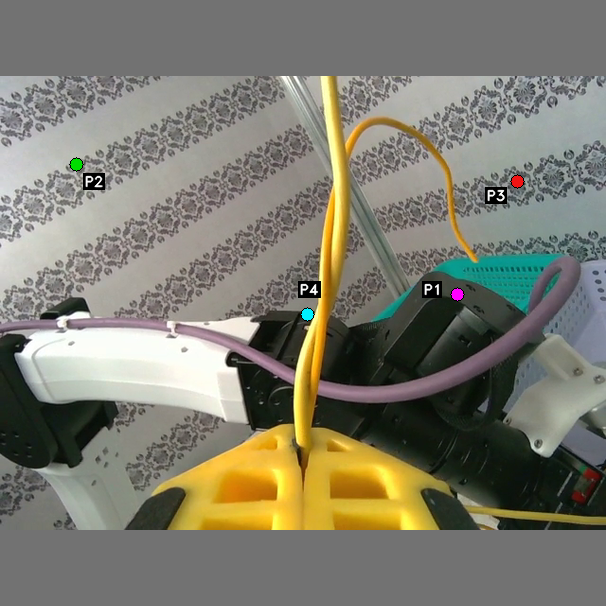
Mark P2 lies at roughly twenty-seven inches from the camera.
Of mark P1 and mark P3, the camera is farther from mark P3.
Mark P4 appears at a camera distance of eleven inches.
